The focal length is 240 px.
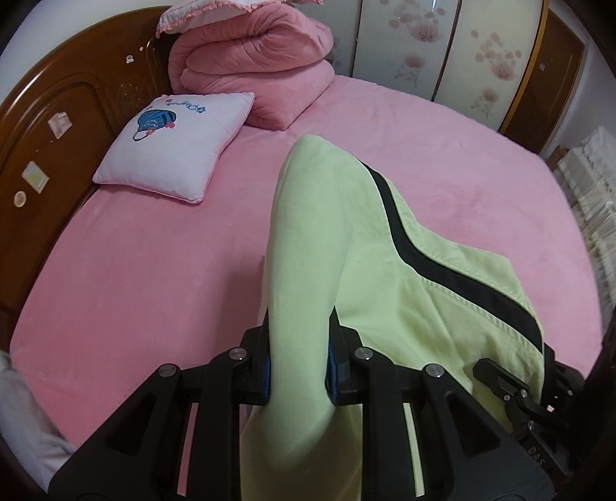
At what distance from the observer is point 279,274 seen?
0.104 meters

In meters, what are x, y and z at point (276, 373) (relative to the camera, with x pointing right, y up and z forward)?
(-0.010, -0.046, 0.081)

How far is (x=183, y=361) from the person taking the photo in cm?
35.6

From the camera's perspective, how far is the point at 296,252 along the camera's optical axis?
11.0 centimetres

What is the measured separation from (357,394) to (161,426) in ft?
0.207

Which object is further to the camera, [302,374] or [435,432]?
[302,374]

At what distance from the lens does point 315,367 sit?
0.084m

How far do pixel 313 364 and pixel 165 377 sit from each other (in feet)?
0.183

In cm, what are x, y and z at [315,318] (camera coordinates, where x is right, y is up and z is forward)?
(0.5, -2.8, 9.5)

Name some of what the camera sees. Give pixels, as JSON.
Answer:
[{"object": "wooden headboard", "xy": [58, 116]}, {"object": "folded pink quilt", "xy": [254, 73]}, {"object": "white cushion", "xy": [173, 143]}, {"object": "light green garment", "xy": [320, 239]}, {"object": "pink bed", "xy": [154, 251]}]

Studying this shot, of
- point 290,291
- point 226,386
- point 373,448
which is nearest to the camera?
point 373,448

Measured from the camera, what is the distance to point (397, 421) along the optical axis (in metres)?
0.048

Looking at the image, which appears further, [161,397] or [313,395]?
[313,395]

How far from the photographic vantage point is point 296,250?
0.362ft

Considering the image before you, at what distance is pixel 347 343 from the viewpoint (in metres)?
0.090

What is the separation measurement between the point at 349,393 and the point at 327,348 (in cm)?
2.5

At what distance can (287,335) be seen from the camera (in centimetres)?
8.8
